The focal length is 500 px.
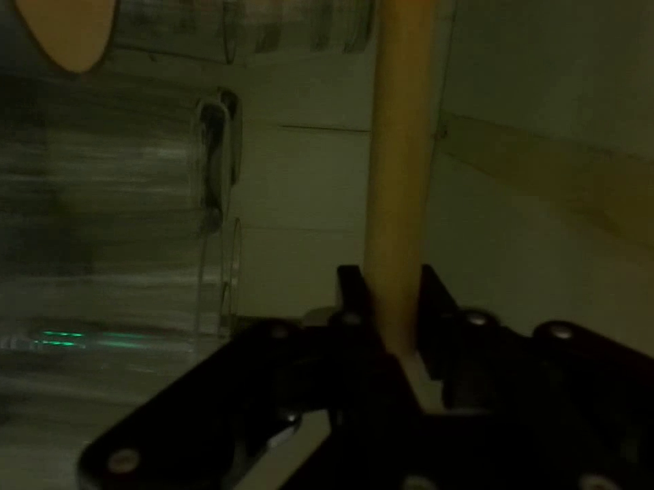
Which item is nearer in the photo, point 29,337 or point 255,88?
point 29,337

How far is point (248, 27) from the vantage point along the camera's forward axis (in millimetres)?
293

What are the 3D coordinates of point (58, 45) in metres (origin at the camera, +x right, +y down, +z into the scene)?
(-0.071, -0.053, 0.128)

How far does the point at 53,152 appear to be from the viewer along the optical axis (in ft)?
0.72

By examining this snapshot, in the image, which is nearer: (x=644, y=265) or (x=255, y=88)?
(x=644, y=265)

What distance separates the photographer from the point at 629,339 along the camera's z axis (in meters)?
0.18

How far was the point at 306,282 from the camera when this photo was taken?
0.41m

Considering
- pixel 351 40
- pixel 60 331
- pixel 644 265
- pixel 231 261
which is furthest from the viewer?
pixel 231 261

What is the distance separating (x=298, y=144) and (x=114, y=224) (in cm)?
18.2

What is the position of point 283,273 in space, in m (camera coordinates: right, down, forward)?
(-0.036, 0.024, 0.407)

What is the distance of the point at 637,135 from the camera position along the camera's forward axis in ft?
0.61

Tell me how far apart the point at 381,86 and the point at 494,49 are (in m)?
0.20

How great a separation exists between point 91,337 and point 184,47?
0.19 metres

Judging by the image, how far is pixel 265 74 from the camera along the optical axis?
13.72 inches

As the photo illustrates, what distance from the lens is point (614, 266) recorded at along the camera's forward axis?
19.1 centimetres

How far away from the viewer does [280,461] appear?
331 millimetres

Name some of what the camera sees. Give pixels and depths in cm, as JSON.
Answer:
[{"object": "wooden spoon", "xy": [400, 136], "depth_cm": 13.6}]

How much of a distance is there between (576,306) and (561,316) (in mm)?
11
